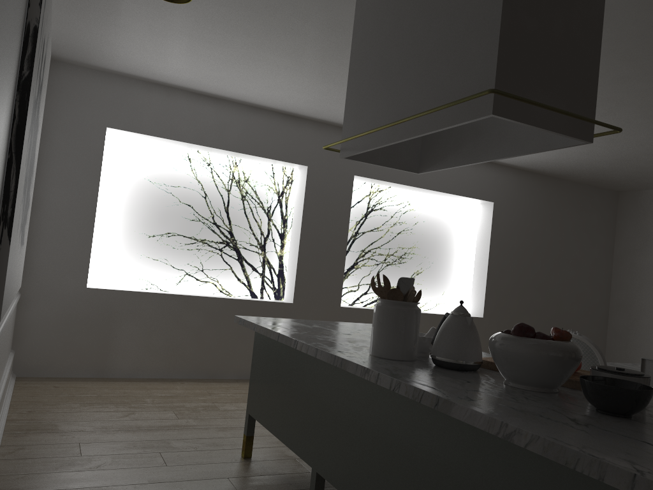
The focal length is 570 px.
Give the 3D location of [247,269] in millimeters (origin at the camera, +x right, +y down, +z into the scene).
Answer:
(-748, 233, 5369)

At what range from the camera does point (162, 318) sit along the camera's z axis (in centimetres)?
462

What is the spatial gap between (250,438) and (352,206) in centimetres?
332

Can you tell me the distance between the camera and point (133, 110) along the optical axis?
4515mm

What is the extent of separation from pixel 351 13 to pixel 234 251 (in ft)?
9.33

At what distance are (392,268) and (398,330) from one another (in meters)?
4.11

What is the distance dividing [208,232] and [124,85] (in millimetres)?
1448

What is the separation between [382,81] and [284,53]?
174cm

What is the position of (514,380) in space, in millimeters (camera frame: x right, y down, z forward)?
(563, 406, 1694)

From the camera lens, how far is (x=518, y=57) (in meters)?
1.58

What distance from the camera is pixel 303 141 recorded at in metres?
5.17

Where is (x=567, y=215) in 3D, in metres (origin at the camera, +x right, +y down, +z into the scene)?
(2.85, -0.34, 6.69)

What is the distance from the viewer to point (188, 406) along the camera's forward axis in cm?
384

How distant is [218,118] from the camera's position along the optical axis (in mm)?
4819

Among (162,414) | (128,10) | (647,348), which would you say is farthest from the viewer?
(647,348)

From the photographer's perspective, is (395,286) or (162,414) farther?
(395,286)

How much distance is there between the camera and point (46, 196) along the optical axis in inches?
167

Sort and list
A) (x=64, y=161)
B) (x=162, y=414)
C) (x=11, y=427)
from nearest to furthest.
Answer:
(x=11, y=427), (x=162, y=414), (x=64, y=161)

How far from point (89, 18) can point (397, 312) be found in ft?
8.93

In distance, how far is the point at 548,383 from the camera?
5.42 feet

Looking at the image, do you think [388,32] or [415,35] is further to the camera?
[388,32]

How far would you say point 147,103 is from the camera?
4.56 m

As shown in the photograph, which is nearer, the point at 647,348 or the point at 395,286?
the point at 395,286
